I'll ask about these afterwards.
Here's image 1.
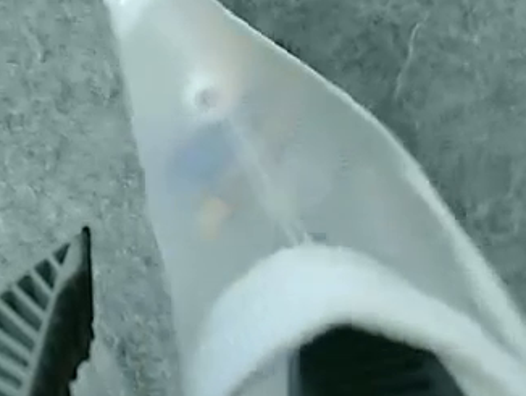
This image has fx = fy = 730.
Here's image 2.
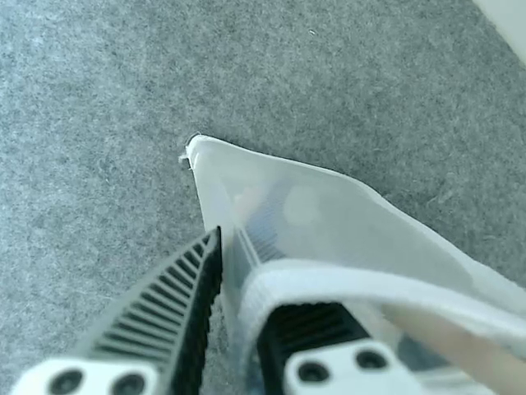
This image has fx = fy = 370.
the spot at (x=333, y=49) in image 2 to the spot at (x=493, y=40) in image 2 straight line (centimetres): 15.8
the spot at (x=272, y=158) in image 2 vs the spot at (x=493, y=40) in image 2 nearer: spot at (x=272, y=158) in image 2
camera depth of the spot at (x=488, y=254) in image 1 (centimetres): 30.5
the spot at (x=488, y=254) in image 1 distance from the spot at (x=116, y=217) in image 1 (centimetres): 14.8
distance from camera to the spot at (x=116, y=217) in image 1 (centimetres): 28.8
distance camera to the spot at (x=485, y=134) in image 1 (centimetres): 30.7
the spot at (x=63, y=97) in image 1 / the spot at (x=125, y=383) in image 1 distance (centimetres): 11.7
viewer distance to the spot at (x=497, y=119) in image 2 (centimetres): 33.8
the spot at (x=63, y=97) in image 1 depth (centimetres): 28.6
